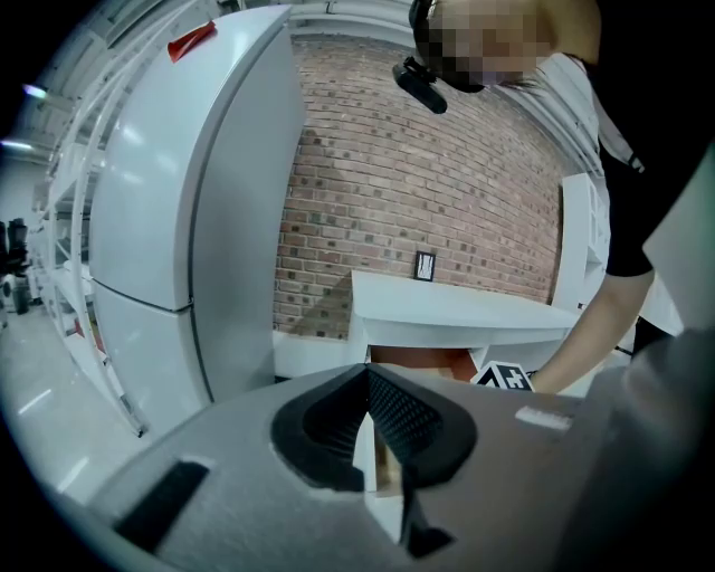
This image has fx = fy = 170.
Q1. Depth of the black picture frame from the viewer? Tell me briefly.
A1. The depth is 85.7 centimetres.

